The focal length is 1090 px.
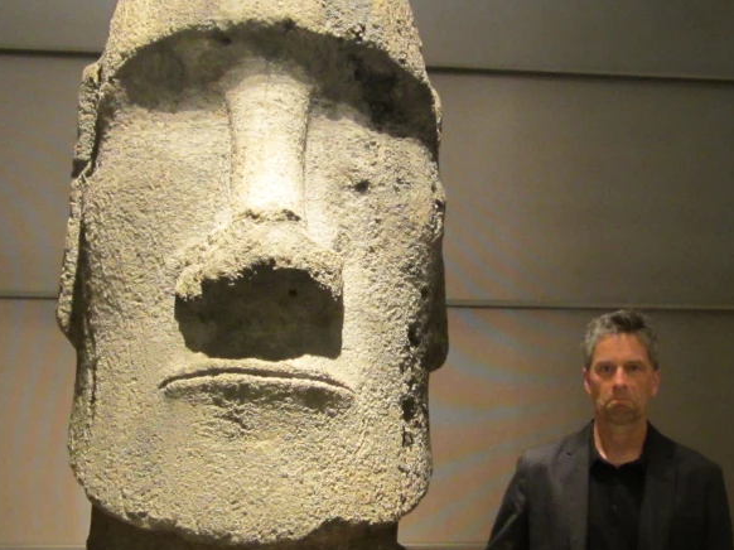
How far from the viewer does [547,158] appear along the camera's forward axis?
301cm

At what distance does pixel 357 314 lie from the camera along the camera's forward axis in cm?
174

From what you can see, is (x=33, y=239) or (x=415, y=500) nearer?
(x=415, y=500)

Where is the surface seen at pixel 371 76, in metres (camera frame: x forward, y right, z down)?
(1.97, 0.01, -0.36)

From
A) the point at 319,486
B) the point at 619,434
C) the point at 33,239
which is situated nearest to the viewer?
the point at 319,486

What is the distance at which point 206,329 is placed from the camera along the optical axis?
167 centimetres

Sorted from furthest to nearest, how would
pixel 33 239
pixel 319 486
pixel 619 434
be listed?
pixel 33 239, pixel 619 434, pixel 319 486

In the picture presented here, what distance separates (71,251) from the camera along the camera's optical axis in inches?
79.8

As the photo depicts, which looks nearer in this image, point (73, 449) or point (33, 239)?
point (73, 449)

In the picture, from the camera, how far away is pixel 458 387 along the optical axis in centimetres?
292

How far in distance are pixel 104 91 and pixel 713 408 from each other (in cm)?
191

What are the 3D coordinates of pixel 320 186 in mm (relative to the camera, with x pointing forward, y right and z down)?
(1848, -78, -151)

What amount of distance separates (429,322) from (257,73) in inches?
21.6

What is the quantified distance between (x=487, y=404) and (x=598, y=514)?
1.04 m

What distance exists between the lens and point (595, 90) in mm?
3059

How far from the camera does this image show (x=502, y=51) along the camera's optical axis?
303cm

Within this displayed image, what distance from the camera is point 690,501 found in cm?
186

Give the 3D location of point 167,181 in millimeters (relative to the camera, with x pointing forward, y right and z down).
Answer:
(1847, -339, -159)

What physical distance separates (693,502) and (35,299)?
1.77 metres

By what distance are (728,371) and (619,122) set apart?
76 centimetres

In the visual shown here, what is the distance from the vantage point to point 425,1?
9.90 ft

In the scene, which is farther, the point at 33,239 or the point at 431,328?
the point at 33,239

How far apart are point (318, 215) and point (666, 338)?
1.52m
